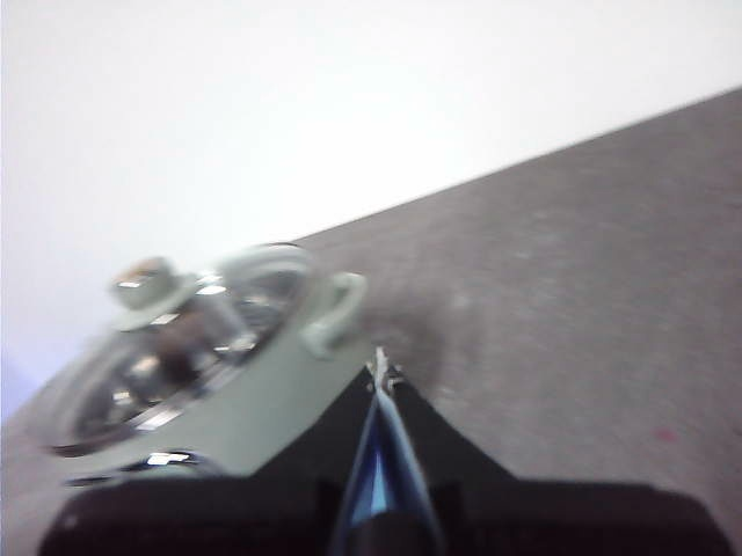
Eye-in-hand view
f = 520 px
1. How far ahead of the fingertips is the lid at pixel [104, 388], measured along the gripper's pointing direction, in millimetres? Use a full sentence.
Looking down the gripper's axis, the fingertips are behind the lid at pixel [104, 388] by 252 millimetres.
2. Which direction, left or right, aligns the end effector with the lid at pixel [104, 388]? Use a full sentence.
Measured against the claw, the lid at pixel [104, 388] lies left.
